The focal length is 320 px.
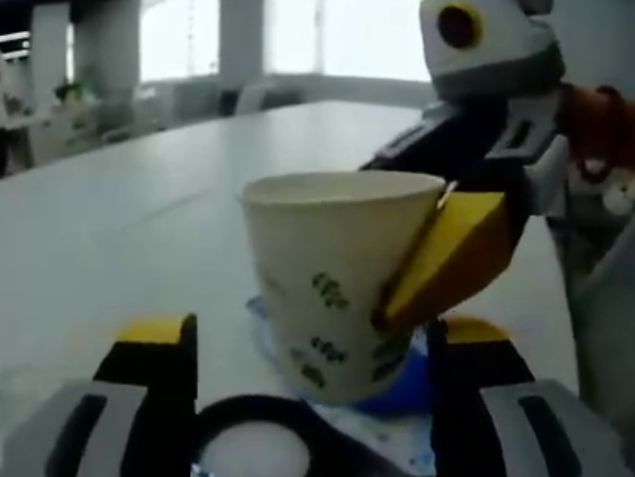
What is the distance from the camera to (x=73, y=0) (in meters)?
2.98

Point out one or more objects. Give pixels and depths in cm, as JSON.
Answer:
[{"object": "table", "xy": [119, 222], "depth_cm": 41.1}]

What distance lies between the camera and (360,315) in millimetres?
88

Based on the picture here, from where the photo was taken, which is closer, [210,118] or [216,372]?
[216,372]

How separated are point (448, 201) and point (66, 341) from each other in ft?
1.02

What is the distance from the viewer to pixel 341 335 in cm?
9.1

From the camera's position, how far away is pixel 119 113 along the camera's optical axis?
227.6 cm

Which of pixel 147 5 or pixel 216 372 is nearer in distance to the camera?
pixel 216 372

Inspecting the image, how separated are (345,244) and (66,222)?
0.52 meters

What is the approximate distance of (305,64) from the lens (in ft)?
7.87

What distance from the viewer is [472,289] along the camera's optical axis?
86 millimetres

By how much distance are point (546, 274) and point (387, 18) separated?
230.5 centimetres

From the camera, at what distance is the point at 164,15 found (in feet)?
9.44

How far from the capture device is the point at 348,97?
233.0 centimetres

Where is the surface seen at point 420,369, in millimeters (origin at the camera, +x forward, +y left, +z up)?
(215, -76, -101)

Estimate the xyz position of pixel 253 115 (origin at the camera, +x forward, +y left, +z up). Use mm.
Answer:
(1327, 290, 550)

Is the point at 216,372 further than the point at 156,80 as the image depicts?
No

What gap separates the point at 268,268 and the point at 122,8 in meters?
5.43
